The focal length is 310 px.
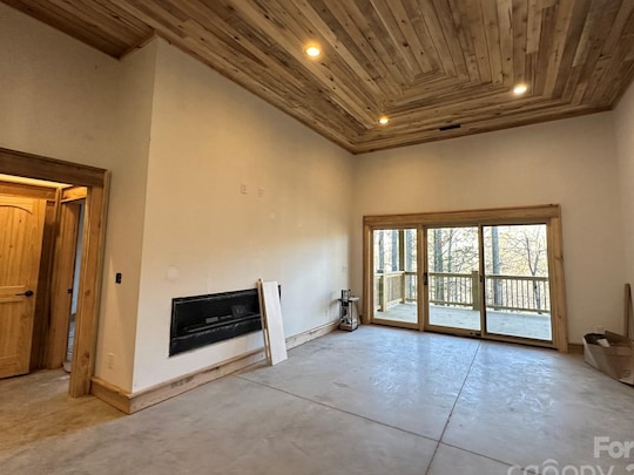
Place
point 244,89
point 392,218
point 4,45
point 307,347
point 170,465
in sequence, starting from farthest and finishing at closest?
point 392,218, point 307,347, point 244,89, point 4,45, point 170,465

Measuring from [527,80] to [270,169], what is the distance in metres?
3.48

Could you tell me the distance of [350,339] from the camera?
16.8ft

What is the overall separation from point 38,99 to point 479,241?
592cm

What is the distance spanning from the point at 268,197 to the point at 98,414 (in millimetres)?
2837

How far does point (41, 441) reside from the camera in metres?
2.51

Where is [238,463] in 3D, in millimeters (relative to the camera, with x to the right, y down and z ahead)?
(-510, 1513, 2180)

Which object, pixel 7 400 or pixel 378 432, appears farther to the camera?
pixel 7 400

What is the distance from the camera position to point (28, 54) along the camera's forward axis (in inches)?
114

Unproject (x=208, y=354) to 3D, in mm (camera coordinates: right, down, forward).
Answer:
(-1180, 1288, 3567)

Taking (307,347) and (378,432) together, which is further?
(307,347)

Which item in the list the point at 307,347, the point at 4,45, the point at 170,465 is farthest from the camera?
the point at 307,347

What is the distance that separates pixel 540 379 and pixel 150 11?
5408 mm

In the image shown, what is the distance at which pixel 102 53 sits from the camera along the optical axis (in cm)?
335

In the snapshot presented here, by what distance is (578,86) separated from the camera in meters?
3.54

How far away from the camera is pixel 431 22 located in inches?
102

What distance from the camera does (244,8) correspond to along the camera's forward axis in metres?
2.57

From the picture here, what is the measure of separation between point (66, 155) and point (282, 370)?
3226 mm

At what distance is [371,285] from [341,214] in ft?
5.14

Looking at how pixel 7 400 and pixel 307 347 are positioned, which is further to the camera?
pixel 307 347

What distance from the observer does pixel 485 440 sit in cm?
231

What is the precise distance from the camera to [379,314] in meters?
6.32

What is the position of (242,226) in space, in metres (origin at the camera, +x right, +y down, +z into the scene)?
(-0.93, -0.14, 3.98)
